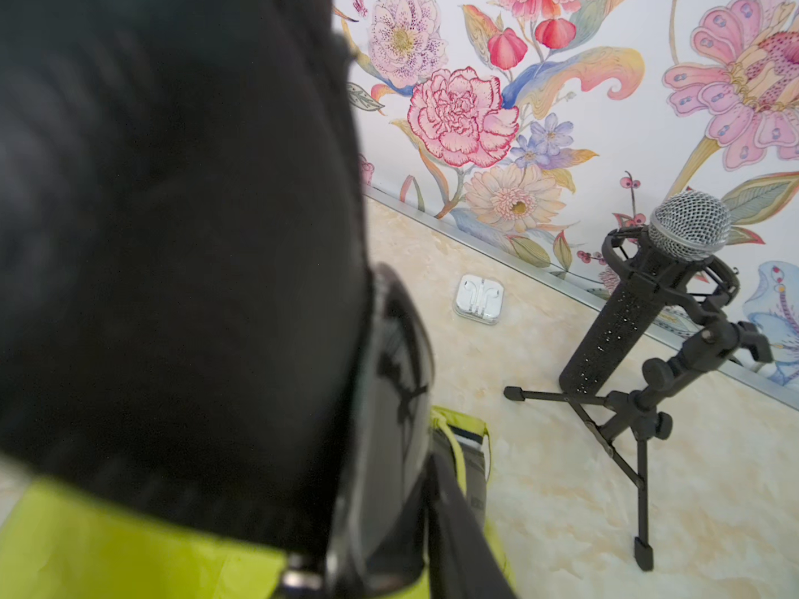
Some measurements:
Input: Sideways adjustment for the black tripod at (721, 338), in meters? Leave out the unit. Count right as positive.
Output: +0.217
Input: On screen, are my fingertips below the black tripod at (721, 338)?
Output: yes
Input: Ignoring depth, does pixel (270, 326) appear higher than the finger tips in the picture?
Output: yes
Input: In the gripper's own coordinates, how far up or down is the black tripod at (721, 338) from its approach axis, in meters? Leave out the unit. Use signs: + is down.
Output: +0.065
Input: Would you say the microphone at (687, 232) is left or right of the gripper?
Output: right
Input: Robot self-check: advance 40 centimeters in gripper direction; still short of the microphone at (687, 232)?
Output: no
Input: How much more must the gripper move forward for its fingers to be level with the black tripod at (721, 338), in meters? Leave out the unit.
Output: 0.142
